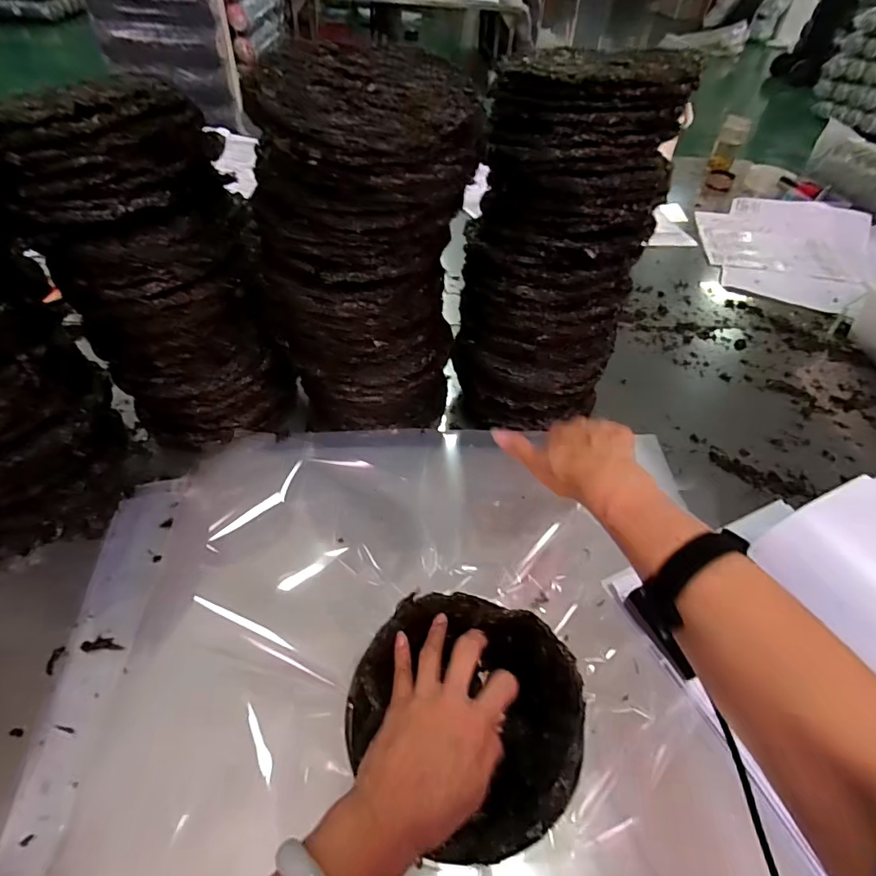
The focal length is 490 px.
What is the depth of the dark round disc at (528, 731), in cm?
38.4
